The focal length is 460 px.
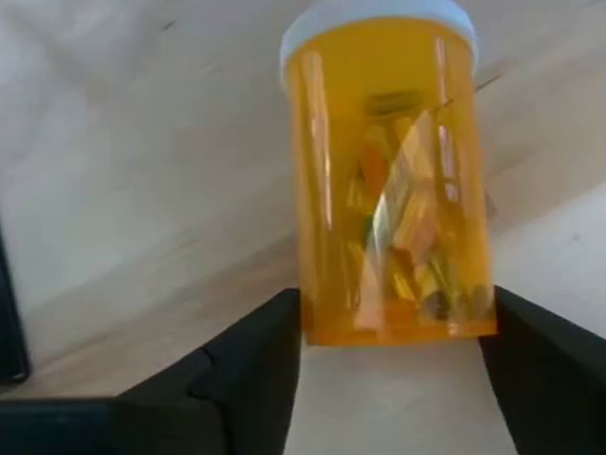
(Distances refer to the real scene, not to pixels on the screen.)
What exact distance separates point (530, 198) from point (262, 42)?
0.096m

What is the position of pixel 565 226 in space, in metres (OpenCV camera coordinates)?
(0.066, 0.000, 0.110)

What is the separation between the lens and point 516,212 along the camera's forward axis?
0.114 metres

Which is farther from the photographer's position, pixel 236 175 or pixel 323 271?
pixel 236 175

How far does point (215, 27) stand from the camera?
0.158 metres

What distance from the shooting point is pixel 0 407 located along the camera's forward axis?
3.8cm

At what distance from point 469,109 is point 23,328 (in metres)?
0.141

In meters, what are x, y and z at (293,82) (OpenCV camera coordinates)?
(-0.002, -0.033, 0.107)

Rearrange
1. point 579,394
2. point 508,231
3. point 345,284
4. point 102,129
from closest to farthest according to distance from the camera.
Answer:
point 579,394
point 345,284
point 508,231
point 102,129

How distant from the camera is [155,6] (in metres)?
0.168

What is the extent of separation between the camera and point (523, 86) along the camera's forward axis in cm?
12.3

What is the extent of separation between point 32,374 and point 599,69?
18.2cm

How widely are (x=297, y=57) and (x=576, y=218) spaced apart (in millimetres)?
78

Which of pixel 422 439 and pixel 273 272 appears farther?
pixel 273 272

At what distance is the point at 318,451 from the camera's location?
0.113 m

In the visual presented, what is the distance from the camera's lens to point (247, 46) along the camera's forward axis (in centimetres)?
15.2

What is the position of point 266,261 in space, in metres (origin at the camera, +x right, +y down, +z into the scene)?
(-0.010, 0.009, 0.131)

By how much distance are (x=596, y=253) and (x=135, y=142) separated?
0.139m

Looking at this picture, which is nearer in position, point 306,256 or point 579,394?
point 579,394

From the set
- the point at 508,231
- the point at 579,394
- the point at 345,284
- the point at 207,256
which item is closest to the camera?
the point at 579,394

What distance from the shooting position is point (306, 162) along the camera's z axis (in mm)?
103

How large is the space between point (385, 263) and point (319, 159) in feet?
0.089

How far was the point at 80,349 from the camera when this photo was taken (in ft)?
0.458
